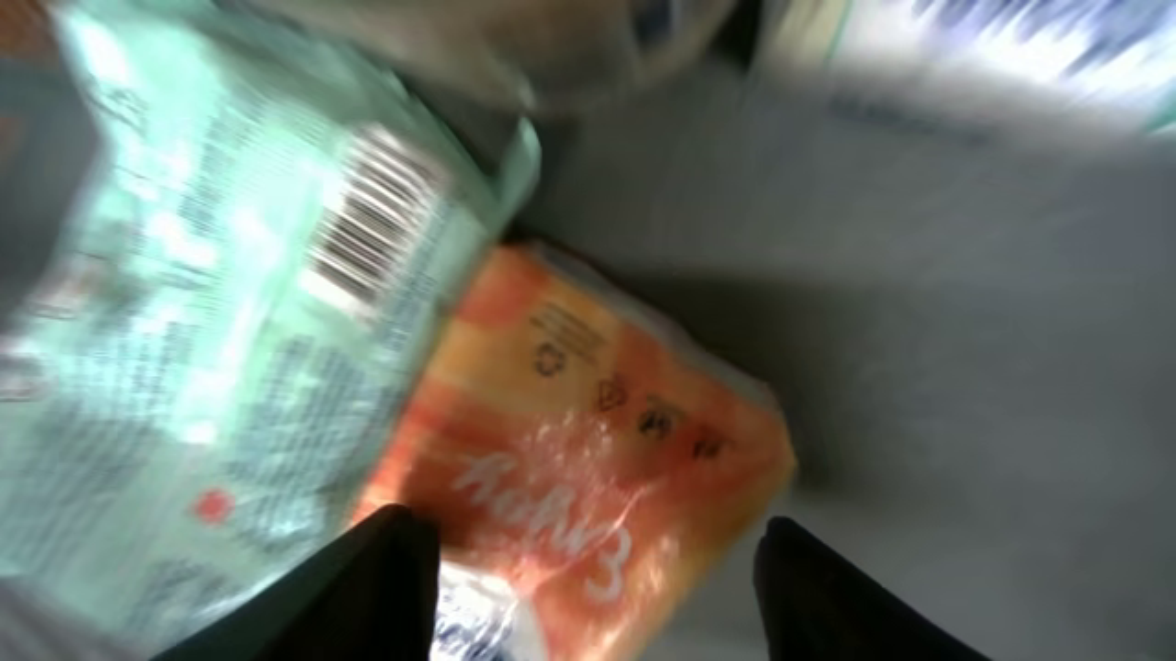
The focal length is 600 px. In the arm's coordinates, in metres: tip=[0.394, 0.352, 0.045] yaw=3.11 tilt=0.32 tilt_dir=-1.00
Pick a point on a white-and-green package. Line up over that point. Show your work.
White-and-green package: at (291, 219)
Where the gripper would land: (584, 543)
Error right in the image ≈ -0.049 m
Error up in the image ≈ 0.050 m
Image right, in the arm's axes = (cos(yaw), sin(yaw)) = (cos(3.11), sin(3.11)) = (-1.000, 0.032)
Image up, in the arm's axes = (-sin(yaw), cos(yaw)) = (-0.032, -1.000)
Move = error right * image right + error up * image up = -0.049 * (-1.000, 0.032) + 0.050 * (-0.032, -1.000) = (0.047, -0.052) m
New position = tip + move = (0.394, 0.352) + (0.047, -0.052) = (0.441, 0.300) m
Distance to move = sqrt(0.047^2 + (-0.052)^2) = 0.070 m
Lined up already (within 0.02 m)? 0.070 >= 0.02, so no
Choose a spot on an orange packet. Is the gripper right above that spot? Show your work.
Orange packet: at (590, 458)
Where the gripper would land: (584, 543)
Error right in the image ≈ 0.001 m
Error up in the image ≈ 0.015 m
Image right, in the arm's axes = (cos(yaw), sin(yaw)) = (cos(3.11), sin(3.11)) = (-1.000, 0.032)
Image up, in the arm's axes = (-sin(yaw), cos(yaw)) = (-0.032, -1.000)
Move = error right * image right + error up * image up = 0.001 * (-1.000, 0.032) + 0.015 * (-0.032, -1.000) = (-0.001, -0.015) m
New position = tip + move = (0.394, 0.352) + (-0.001, -0.015) = (0.393, 0.337) m
Distance to move = sqrt((-0.001)^2 + (-0.015)^2) = 0.015 m
Lined up (within 0.02 m)? 0.015 < 0.02, so yes
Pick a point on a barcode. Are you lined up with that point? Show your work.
Barcode: at (370, 237)
Where the gripper would land: (584, 543)
Error right in the image ≈ -0.037 m
Error up in the image ≈ 0.048 m
Image right, in the arm's axes = (cos(yaw), sin(yaw)) = (cos(3.11), sin(3.11)) = (-1.000, 0.032)
Image up, in the arm's axes = (-sin(yaw), cos(yaw)) = (-0.032, -1.000)
Move = error right * image right + error up * image up = -0.037 * (-1.000, 0.032) + 0.048 * (-0.032, -1.000) = (0.035, -0.049) m
New position = tip + move = (0.394, 0.352) + (0.035, -0.049) = (0.429, 0.303) m
Distance to move = sqrt(0.035^2 + (-0.049)^2) = 0.060 m
Lined up (within 0.02 m)? 0.060 >= 0.02, so no
